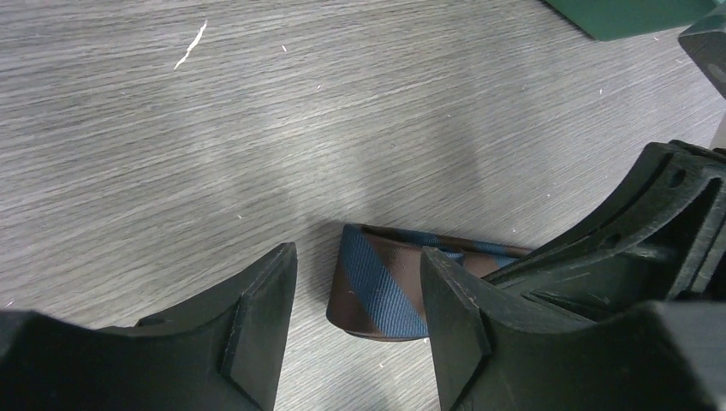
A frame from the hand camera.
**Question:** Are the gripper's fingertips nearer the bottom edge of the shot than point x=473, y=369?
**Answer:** No.

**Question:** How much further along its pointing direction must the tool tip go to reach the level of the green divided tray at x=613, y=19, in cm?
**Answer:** Around 18.1 centimeters to go.

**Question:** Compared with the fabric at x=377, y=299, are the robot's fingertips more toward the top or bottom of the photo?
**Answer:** The robot's fingertips are nearer the top of the photo than the fabric at x=377, y=299.

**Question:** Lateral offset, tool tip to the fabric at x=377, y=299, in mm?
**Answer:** About 10 millimeters to the right.

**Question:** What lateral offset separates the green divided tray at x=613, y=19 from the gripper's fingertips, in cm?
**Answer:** From here, 17.8 centimeters to the right.

